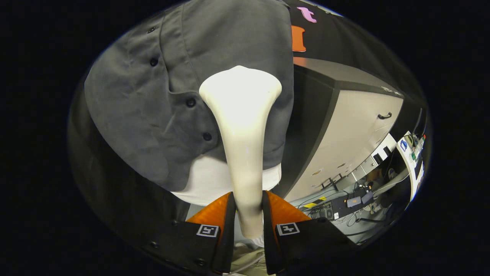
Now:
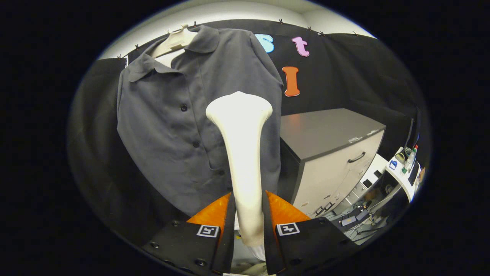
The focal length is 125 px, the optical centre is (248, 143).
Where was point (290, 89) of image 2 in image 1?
[296, 45]
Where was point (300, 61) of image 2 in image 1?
[306, 24]
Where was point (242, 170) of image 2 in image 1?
moved
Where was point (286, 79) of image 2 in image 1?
[292, 37]
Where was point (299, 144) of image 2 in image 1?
[319, 70]
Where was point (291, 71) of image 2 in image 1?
[296, 30]
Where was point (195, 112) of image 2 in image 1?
[163, 29]
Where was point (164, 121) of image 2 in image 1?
[128, 52]
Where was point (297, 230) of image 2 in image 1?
on the gripper
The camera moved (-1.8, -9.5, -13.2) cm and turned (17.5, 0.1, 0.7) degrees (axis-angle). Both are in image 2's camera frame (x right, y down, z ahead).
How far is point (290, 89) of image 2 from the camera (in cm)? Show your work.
In image 1: (296, 45)
Lens distortion: too large to triangulate
Estimated depth ≈ 102.6 cm
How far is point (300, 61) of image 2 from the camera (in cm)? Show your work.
In image 1: (306, 24)
Lens distortion: too large to triangulate
Estimated depth ≈ 87.9 cm
